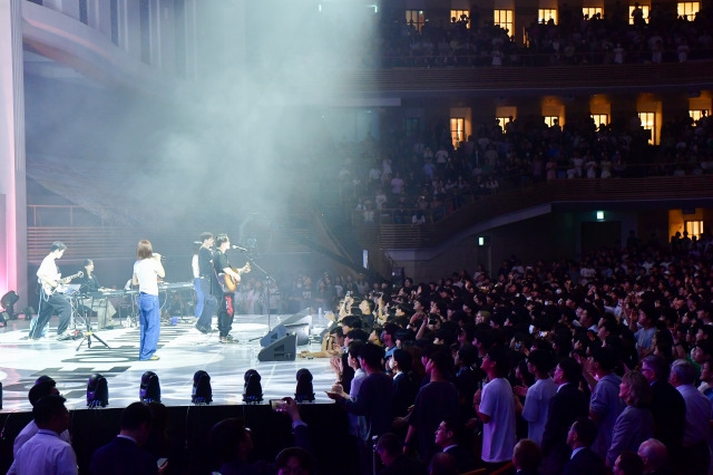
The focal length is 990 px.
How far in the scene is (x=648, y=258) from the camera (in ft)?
89.6

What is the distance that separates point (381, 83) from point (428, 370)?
27021mm

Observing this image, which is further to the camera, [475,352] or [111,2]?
[111,2]

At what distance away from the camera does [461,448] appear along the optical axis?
677 centimetres

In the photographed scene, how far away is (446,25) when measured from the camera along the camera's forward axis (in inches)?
1490

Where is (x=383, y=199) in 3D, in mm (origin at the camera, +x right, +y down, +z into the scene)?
(831, -1170, 30125)

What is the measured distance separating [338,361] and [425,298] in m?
5.26

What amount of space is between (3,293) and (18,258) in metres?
0.86

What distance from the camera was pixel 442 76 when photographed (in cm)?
3422

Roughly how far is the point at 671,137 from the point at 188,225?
16.9m

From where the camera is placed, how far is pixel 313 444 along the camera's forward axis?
837 cm

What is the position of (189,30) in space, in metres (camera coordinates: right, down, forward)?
(-5.58, -6.93, 33.19)

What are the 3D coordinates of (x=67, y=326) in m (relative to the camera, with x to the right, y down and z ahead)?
(-5.18, 1.59, 17.75)

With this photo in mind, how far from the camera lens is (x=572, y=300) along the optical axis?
13.8 metres

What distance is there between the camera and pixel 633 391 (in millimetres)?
6895

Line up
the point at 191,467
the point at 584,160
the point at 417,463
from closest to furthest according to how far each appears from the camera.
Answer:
the point at 417,463 < the point at 191,467 < the point at 584,160

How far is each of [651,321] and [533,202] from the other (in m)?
21.0

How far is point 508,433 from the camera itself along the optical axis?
24.4 ft

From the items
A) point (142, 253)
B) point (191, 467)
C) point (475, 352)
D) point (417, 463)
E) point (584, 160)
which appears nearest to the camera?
point (417, 463)

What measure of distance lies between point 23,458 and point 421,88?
29340 mm

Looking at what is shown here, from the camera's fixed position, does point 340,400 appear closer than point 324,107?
Yes

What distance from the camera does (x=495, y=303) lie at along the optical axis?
14.7m

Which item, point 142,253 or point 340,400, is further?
point 142,253
